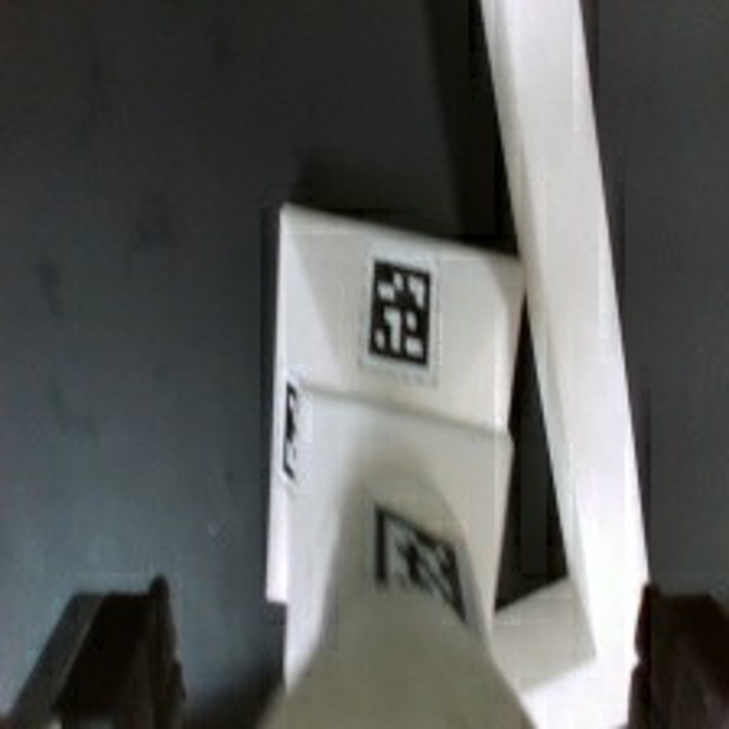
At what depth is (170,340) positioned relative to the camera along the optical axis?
0.642ft

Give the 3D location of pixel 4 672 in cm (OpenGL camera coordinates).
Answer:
(-15.8, -7.7, -22.2)

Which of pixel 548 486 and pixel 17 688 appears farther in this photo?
pixel 17 688

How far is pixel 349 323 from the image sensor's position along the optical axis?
0.579 ft

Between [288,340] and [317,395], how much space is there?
53mm

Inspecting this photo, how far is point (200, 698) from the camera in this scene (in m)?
0.222

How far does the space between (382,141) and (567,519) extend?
100mm

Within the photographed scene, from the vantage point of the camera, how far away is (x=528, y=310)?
18.2 cm

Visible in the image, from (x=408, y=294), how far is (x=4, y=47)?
15.0cm

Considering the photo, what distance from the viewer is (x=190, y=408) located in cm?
20.0

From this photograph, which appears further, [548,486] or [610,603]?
[548,486]

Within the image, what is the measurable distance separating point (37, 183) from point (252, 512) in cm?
10.4

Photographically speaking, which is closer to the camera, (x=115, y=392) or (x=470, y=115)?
(x=470, y=115)

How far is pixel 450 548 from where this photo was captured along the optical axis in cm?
12.3

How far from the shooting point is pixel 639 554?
0.171m

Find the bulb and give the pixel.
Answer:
[408,619]

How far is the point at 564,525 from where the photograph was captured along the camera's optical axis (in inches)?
7.59

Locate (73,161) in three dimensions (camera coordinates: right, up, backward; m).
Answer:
(-0.107, 0.040, -0.186)
